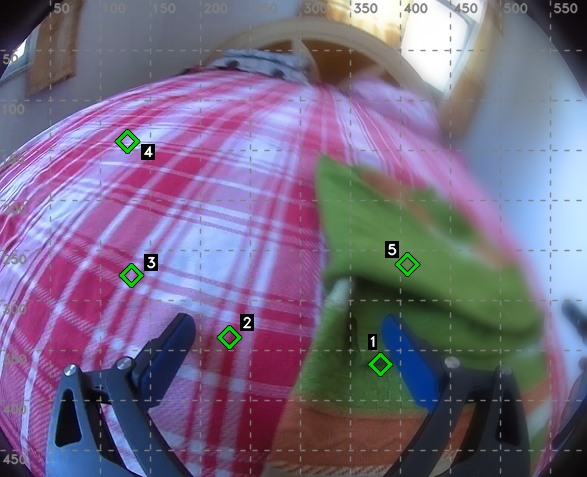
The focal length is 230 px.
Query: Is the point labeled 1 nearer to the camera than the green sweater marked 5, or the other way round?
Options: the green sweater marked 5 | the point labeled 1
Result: the point labeled 1
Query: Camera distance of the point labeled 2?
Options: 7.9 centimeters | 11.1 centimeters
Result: 11.1 centimeters
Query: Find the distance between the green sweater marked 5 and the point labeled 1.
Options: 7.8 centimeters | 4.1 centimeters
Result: 7.8 centimeters
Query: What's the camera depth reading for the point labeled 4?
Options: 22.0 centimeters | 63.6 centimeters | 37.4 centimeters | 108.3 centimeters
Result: 22.0 centimeters
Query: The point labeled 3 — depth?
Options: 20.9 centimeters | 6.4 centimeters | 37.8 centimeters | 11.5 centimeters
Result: 11.5 centimeters
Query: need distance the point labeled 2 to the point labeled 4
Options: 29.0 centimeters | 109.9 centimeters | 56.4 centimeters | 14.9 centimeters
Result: 29.0 centimeters
